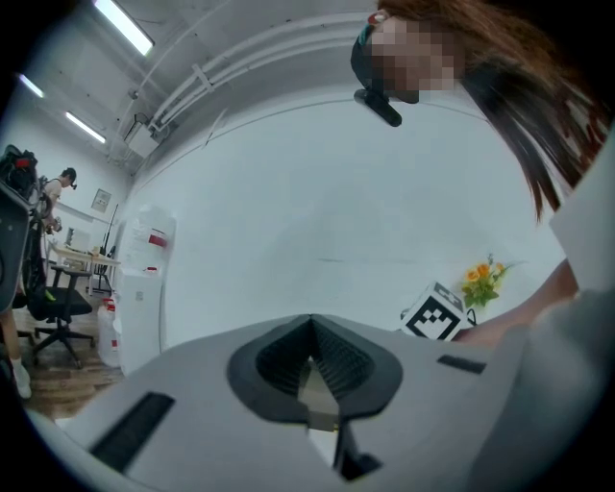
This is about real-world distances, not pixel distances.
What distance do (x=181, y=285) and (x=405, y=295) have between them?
3.567 feet

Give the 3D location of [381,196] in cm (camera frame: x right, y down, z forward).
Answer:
(28.1, -18.3, 50.0)

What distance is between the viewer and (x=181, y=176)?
1006 millimetres

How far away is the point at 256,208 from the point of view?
0.64 meters

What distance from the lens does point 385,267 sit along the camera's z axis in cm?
44.1

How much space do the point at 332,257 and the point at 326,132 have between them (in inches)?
26.18

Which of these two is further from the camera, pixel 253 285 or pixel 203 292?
pixel 203 292

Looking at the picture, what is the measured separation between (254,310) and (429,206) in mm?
784

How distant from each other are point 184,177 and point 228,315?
1.23m

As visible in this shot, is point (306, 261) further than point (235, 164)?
No

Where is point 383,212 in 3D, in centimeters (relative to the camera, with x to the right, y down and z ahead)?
(27.6, -11.6, 48.5)

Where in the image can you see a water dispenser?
(145, 280)

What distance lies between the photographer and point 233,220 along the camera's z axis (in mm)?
661

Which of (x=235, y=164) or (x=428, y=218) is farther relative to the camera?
(x=235, y=164)

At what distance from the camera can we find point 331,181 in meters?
0.57

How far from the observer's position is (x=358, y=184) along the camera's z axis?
1.761 ft

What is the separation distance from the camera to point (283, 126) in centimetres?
76.2

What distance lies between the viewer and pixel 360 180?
21.21 inches
